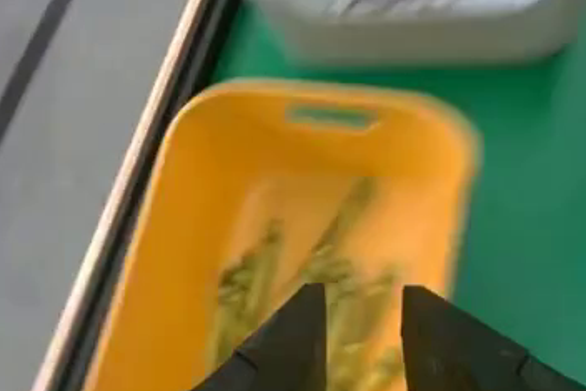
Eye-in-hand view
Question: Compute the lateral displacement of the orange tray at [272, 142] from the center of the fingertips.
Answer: left: 3.5 centimetres

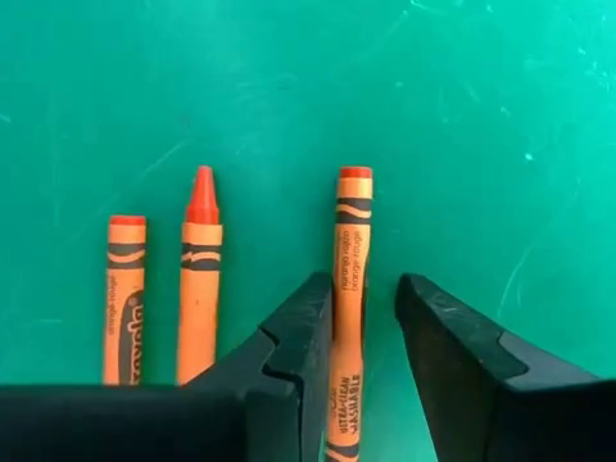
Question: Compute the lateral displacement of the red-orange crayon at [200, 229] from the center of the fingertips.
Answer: left: 3.9 centimetres

